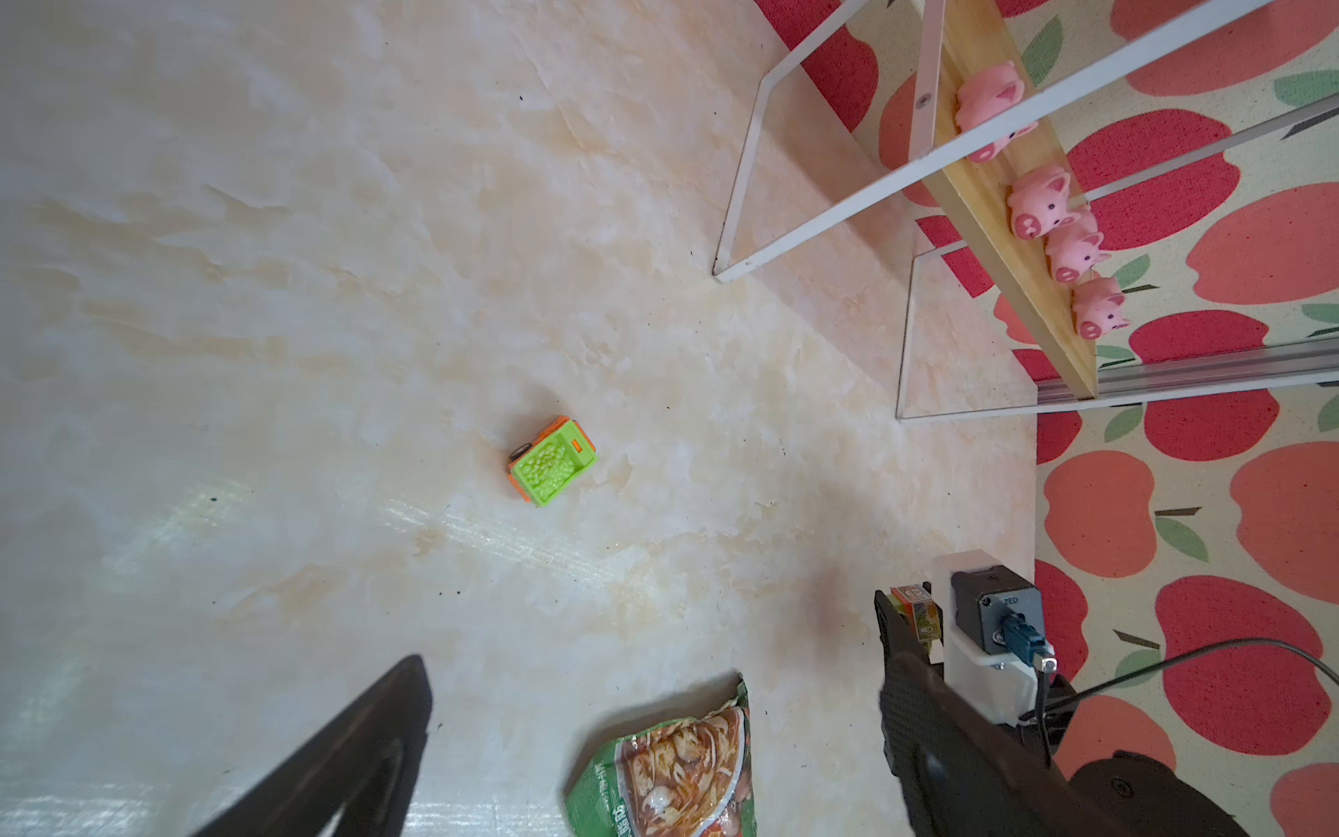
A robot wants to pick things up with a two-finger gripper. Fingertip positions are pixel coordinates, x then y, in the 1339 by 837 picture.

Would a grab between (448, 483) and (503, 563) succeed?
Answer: No

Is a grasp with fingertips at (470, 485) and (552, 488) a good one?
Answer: No

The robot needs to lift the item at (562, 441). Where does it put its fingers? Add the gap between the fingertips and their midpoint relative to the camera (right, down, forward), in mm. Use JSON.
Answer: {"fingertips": [[515, 425], [568, 497]], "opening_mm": 47, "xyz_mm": [-64, 28, 257]}

